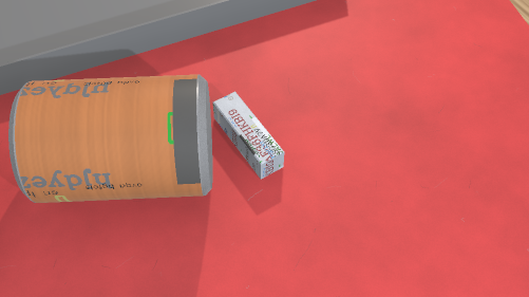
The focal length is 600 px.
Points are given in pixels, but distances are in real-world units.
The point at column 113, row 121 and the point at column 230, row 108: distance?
10 cm
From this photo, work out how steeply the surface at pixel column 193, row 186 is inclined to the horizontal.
90 degrees
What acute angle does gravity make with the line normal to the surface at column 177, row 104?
7 degrees
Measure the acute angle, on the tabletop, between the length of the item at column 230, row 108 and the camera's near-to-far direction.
34 degrees
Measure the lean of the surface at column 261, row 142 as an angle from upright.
90 degrees
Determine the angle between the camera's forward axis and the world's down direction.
35 degrees
